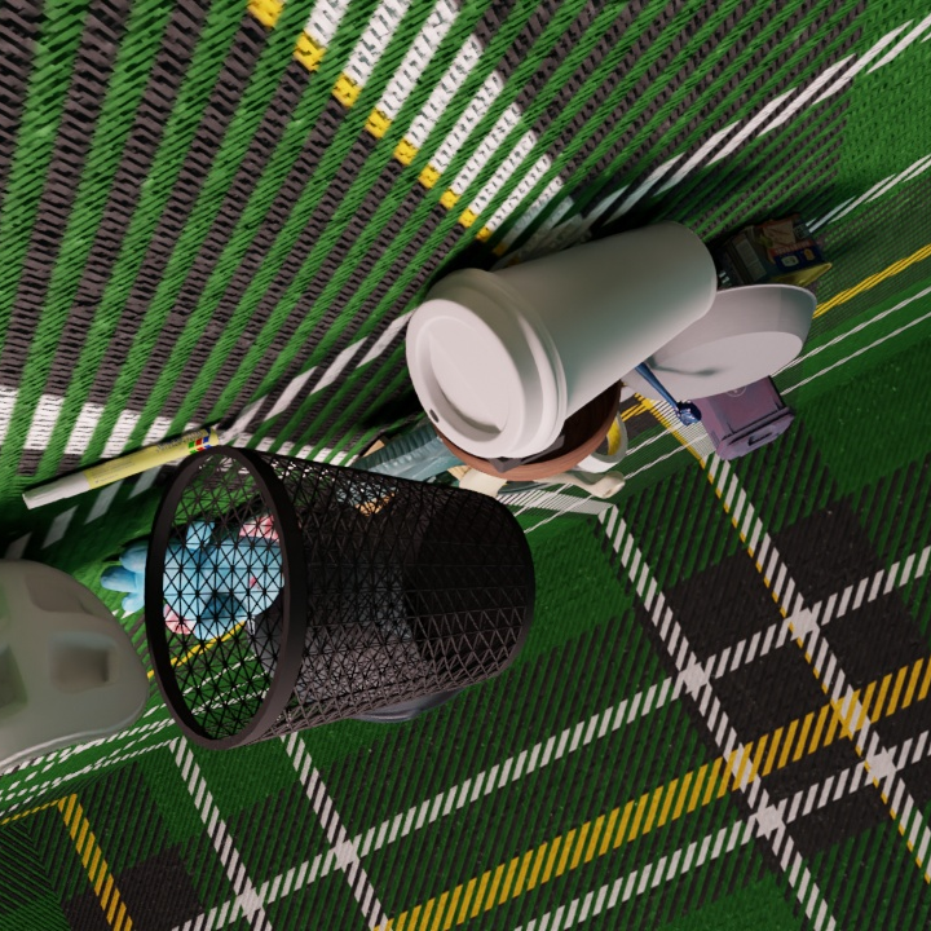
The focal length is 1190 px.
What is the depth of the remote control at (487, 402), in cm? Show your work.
Edge pixels: (415, 391), (568, 391)
Physical size across the view ≈ 11.3 cm
Size in the image = 568 - 415 = 153 px
Depth = focal length × physical size / size in the image = 1190 × 11.3 / 153 = 87.9 cm
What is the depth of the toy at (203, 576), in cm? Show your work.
Edge pixels: (100, 579), (284, 579)
Physical size across the view ≈ 17.1 cm
Size in the image = 284 - 100 = 184 px
Depth = focal length × physical size / size in the image = 1190 × 17.1 / 184 = 110.6 cm
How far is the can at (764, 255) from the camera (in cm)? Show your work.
Edge pixels: (712, 251), (823, 251)
Physical size across the view ≈ 10.2 cm
Size in the image = 823 - 712 = 111 px
Depth = focal length × physical size / size in the image = 1190 × 10.2 / 111 = 109.4 cm
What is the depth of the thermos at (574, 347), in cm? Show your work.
Edge pixels: (406, 364), (717, 290)
Physical size across the view ≈ 22.6 cm
Size in the image = √((717 - 406)² + (364 - 290)²) = 320 px
Depth = focal length × physical size / size in the image = 1190 × 22.6 / 320 = 84.0 cm
